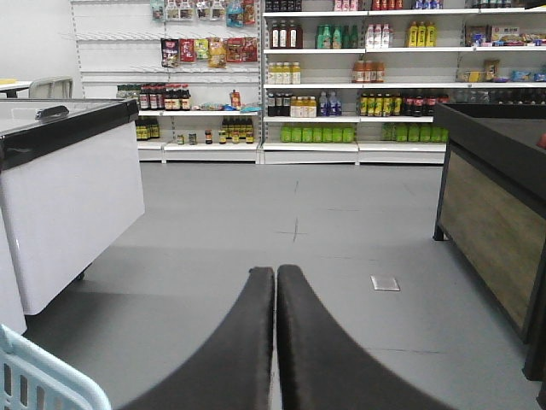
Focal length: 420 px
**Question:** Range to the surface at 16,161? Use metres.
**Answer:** about 1.08 meters

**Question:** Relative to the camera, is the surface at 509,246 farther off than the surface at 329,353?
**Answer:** yes

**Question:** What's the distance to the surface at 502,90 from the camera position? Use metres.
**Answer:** about 3.74 meters

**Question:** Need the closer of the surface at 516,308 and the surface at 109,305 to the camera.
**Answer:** the surface at 516,308

